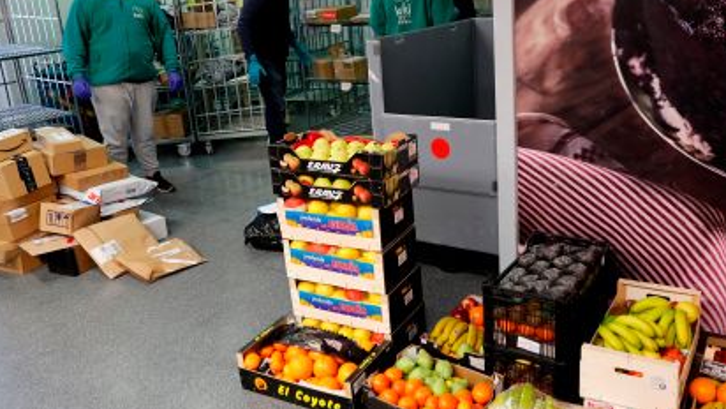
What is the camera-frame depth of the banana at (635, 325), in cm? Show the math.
Opposite edges: (616, 315), (657, 335)
Physical size parallel to the image plane ≈ 16.1 cm
Apparent size = √((657 - 616)² + (335 - 315)²) = 46 px
Focal length ≈ 720 px
Distance from the camera = focal length × physical size / apparent size = 720 × 16.1 / 46 = 252.0 cm
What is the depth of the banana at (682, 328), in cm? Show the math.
Opposite edges: (680, 309), (685, 349)
Physical size parallel to the image plane ≈ 14.2 cm
Apparent size = √((685 - 680)² + (349 - 309)²) = 40 px
Distance from the camera = focal length × physical size / apparent size = 720 × 14.2 / 40 = 255.6 cm
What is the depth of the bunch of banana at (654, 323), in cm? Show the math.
Opposite edges: (599, 325), (693, 341)
Physical size parallel to the image plane ≈ 33.7 cm
Apparent size = √((693 - 599)² + (341 - 325)²) = 95 px
Distance from the camera = focal length × physical size / apparent size = 720 × 33.7 / 95 = 255.4 cm
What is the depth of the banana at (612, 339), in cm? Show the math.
Opposite edges: (598, 326), (623, 350)
Physical size parallel to the image plane ≈ 12.0 cm
Apparent size = √((623 - 598)² + (350 - 326)²) = 35 px
Distance from the camera = focal length × physical size / apparent size = 720 × 12.0 / 35 = 246.9 cm
